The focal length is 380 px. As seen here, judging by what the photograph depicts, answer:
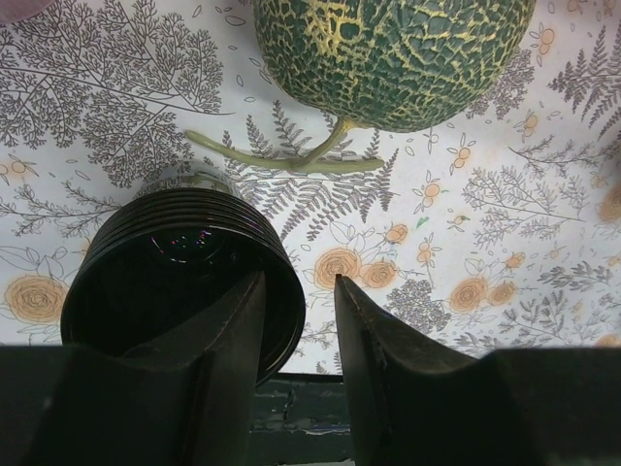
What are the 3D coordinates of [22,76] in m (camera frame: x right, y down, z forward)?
(-0.149, -0.085, 0.200)

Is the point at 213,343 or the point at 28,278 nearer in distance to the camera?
the point at 213,343

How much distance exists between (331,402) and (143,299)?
0.266 metres

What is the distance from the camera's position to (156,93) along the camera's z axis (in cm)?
22.1

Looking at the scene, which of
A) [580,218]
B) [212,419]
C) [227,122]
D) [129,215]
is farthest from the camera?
[580,218]

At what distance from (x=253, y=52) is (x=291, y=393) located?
29.8 cm

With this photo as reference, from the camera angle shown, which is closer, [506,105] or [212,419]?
[212,419]

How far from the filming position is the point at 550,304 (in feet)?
1.341

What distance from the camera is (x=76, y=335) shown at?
0.449 ft

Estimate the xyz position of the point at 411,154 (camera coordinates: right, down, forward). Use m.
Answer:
(0.081, -0.061, 0.282)

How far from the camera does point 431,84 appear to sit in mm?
142

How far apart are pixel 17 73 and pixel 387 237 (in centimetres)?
26.2

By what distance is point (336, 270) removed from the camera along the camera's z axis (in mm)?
312

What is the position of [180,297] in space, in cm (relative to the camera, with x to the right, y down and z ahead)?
(-6.5, 3.3, 20.3)

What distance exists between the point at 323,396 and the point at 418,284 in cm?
14.8

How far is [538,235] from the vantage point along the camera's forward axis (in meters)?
0.356

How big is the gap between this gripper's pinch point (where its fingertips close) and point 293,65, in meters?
0.088

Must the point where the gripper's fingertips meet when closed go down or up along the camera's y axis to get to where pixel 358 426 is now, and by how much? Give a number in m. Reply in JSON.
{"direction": "down", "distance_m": 0.030}

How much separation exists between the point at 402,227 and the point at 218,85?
0.176 metres

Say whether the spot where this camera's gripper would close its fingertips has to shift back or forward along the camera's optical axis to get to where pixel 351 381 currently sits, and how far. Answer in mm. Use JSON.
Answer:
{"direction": "back", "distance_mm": 42}

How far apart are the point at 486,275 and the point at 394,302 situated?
0.096 meters

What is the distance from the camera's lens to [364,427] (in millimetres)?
87

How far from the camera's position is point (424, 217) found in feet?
1.022

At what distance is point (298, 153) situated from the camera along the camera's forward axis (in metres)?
0.260

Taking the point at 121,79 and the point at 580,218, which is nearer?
the point at 121,79

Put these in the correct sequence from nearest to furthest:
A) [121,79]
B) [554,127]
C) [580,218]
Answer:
[121,79] < [554,127] < [580,218]

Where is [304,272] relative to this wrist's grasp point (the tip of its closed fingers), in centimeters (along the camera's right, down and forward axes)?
(0.2, 1.1, 15.6)
